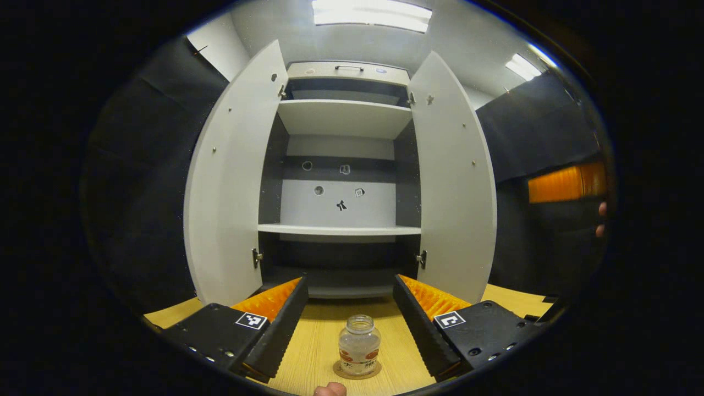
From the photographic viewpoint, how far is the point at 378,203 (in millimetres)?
729

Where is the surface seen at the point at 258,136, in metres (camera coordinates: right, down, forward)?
(-0.235, -0.184, 0.378)

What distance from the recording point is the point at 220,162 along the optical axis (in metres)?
0.234

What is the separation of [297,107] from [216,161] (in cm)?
38.8

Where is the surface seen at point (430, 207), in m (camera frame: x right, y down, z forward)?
(0.206, 0.022, 0.423)

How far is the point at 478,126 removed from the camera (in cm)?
23.7

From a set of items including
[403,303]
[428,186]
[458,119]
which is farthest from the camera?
[428,186]

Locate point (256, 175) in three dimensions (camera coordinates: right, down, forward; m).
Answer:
(-0.238, -0.070, 0.395)

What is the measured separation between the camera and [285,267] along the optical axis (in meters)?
0.606

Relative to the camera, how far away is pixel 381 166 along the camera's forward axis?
2.413 ft

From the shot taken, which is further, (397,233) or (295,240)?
(295,240)

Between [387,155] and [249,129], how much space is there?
1.897ft

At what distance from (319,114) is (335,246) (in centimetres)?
56.0

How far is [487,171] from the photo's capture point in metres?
0.232

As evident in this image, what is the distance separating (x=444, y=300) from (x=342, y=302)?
24.17 inches

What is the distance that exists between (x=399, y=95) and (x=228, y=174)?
694mm

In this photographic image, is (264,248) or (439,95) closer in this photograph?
(439,95)

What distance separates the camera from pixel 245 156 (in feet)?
1.069

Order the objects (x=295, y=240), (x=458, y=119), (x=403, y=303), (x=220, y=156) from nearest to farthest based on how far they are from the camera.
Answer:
(x=403, y=303), (x=220, y=156), (x=458, y=119), (x=295, y=240)

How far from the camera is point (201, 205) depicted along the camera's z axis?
7.44 inches

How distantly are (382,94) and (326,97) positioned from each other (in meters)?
0.237

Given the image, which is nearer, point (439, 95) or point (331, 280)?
point (439, 95)

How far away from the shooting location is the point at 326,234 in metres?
0.426
